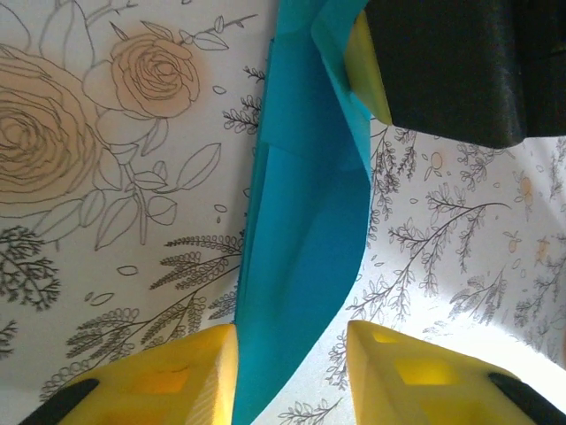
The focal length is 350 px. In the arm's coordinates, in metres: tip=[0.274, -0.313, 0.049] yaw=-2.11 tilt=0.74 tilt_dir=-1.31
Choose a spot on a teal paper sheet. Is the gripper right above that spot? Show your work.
Teal paper sheet: at (309, 199)
Spot straight below the gripper: (243, 316)
Offset right in the picture ≈ 0.028 m
Offset up in the picture ≈ 0.041 m
Picture right, in the arm's axes = (cos(yaw), sin(yaw)) = (cos(-2.11), sin(-2.11)) = (-0.513, -0.858)
Picture up, in the arm's axes = (-sin(yaw), cos(yaw)) = (0.858, -0.513)
Move = offset right × picture right + offset up × picture up = 0.028 × (-0.513, -0.858) + 0.041 × (0.858, -0.513) = (0.021, -0.045) m
New position = tip + move = (0.274, -0.313) + (0.021, -0.045) = (0.295, -0.358) m
Length of the move = √(0.021² + (-0.045)²) = 0.050 m
Lined up (within 0.02 m)? 0.050 ≥ 0.02, so no
